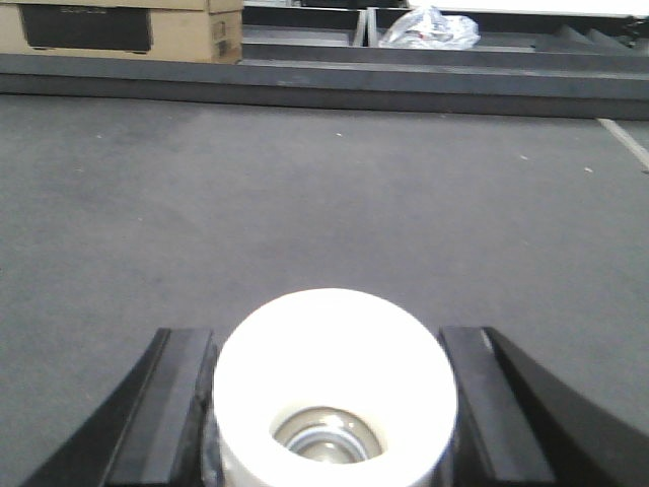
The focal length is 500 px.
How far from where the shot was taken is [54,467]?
0.230 feet

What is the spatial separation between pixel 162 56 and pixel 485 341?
0.943 m

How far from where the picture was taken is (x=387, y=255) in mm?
601

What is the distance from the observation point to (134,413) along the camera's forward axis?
0.083 meters

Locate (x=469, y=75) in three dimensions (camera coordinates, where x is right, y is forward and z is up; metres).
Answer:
(0.262, 0.913, 0.275)

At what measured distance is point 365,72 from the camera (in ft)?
2.983

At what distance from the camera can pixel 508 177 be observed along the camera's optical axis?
2.511 feet

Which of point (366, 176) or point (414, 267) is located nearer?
point (414, 267)

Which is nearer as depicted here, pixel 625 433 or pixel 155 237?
pixel 625 433

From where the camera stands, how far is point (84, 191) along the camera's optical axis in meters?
0.711

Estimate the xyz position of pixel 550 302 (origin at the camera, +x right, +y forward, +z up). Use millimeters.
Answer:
(241, 539, -81)

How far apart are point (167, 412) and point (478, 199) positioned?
676 millimetres

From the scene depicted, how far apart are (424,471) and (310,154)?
75.8cm

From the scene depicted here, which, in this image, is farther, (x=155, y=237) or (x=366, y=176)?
(x=366, y=176)

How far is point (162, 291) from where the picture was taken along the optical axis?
54.0 centimetres

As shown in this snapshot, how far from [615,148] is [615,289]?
15.41 inches

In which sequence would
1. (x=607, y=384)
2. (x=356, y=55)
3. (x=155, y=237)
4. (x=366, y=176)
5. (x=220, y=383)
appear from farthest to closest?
(x=356, y=55) > (x=366, y=176) > (x=155, y=237) > (x=607, y=384) > (x=220, y=383)

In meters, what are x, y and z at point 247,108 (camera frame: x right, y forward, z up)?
(-0.148, 0.978, 0.232)

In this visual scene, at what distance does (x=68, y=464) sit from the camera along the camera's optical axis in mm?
71

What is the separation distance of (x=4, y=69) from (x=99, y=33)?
0.636 feet

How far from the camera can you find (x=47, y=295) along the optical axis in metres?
0.532

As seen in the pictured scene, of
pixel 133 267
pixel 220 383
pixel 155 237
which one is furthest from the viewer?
pixel 155 237

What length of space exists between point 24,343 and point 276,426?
465 millimetres
